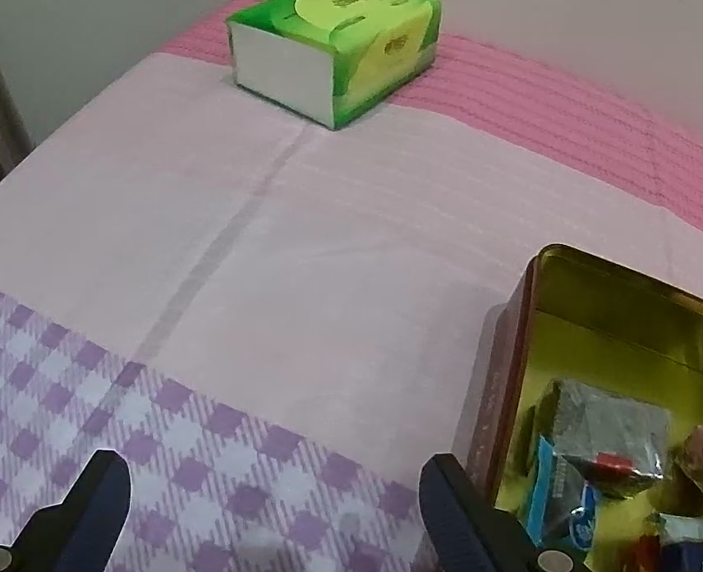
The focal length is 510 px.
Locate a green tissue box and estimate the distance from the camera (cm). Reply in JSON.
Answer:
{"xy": [337, 43], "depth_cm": 27.8}

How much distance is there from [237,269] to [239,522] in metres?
0.123

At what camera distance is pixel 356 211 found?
0.275 m

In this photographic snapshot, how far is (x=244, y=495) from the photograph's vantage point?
17.6 centimetres

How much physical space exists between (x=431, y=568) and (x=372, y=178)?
21.0 centimetres

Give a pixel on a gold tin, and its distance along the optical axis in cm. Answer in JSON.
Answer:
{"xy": [672, 311], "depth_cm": 20.8}

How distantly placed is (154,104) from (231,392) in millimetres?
237

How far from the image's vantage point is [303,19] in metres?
0.292

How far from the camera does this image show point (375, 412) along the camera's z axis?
0.669ft

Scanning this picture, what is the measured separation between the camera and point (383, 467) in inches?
7.47

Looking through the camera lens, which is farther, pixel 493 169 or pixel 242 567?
pixel 493 169

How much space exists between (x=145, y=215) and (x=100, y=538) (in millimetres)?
213

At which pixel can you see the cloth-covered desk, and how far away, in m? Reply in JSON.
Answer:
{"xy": [189, 262], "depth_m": 0.244}

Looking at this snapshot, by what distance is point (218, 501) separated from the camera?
173 mm

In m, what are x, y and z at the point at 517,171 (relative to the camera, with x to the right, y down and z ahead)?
(0.110, -0.075, 0.312)

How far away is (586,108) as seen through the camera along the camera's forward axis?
1.222 ft

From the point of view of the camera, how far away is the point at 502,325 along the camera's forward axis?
226 mm

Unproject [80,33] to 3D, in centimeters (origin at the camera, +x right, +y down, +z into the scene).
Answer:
(-35.8, -36.3, 56.5)

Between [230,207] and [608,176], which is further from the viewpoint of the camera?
[608,176]

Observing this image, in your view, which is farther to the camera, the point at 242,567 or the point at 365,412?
the point at 365,412
